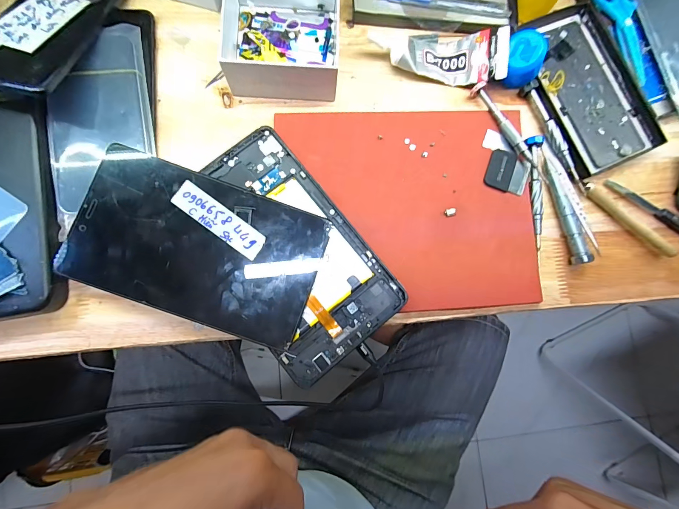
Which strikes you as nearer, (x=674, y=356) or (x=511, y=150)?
(x=511, y=150)

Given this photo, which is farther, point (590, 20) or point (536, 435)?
point (536, 435)

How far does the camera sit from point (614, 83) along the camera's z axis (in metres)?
0.326

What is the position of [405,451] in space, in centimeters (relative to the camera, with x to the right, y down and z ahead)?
(8.9, 26.7, 41.7)

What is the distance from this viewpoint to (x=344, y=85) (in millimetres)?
310

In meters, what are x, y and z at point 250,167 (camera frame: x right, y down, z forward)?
(-0.083, -0.081, 0.285)

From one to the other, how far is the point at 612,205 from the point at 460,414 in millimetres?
318

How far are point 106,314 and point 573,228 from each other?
0.441 metres

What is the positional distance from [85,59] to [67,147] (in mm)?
76

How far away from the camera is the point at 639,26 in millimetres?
329

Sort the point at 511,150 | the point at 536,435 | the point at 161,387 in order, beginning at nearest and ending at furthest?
the point at 511,150, the point at 161,387, the point at 536,435

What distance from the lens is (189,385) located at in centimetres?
41.4

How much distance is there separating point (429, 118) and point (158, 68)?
26.9 cm

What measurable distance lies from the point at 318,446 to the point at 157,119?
441 millimetres

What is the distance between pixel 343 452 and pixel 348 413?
49 millimetres

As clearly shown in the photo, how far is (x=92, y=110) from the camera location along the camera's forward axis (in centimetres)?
27.1

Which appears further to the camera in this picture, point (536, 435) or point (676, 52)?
point (536, 435)

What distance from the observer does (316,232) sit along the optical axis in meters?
0.272

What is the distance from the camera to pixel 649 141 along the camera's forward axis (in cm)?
32.0

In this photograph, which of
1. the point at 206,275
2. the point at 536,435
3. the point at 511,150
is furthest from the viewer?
the point at 536,435

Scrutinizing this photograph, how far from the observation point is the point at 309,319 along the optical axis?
0.894 ft

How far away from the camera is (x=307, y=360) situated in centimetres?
26.7

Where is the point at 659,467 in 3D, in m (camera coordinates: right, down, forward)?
(1.001, 0.666, 0.959)
